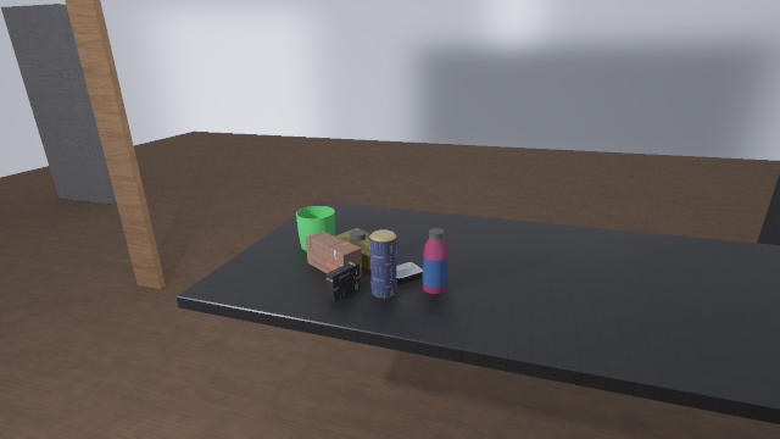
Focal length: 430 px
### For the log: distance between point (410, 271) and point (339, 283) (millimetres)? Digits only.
186

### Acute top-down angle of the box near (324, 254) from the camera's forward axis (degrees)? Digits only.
44

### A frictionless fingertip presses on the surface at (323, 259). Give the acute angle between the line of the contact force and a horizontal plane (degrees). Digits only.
0

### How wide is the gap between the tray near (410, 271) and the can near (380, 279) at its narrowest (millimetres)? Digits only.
17

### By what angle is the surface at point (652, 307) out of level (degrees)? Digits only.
0

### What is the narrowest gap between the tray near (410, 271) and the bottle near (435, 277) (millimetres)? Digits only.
22

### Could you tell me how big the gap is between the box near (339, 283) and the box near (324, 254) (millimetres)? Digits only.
16

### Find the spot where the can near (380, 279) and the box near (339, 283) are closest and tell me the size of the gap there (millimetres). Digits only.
29

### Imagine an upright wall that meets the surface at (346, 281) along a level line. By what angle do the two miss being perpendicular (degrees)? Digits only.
90

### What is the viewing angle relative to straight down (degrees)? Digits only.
69

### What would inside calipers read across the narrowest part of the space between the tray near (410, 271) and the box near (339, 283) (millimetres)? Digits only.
73

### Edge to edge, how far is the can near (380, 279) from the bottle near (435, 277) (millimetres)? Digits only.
57

